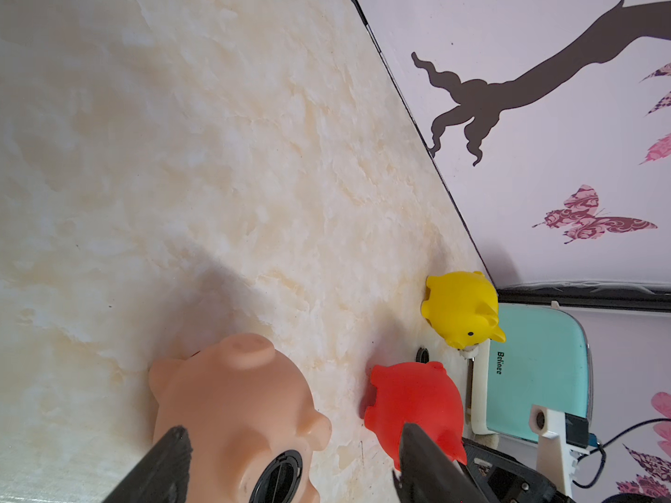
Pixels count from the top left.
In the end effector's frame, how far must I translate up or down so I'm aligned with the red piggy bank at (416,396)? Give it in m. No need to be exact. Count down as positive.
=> 0.19
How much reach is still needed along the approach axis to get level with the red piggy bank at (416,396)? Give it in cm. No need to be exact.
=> 19
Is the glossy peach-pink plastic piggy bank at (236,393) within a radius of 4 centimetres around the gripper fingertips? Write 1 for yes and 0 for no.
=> 0
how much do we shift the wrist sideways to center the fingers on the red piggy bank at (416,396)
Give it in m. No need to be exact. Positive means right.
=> 0.14
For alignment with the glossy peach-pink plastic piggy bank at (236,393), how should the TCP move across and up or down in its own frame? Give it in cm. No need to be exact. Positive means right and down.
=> -3, 5
